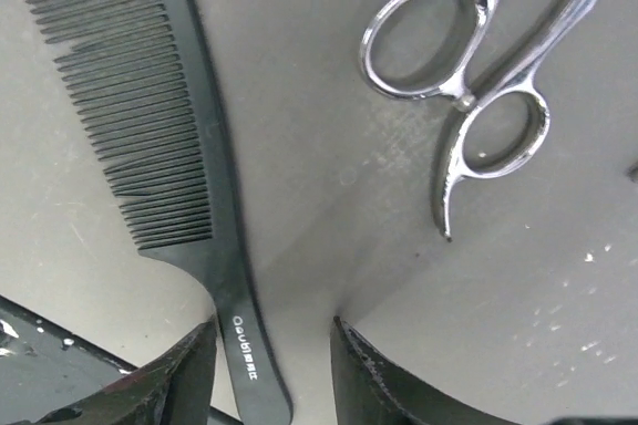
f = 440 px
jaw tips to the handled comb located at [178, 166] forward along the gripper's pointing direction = 0.017 m
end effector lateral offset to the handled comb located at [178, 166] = 0.025 m left
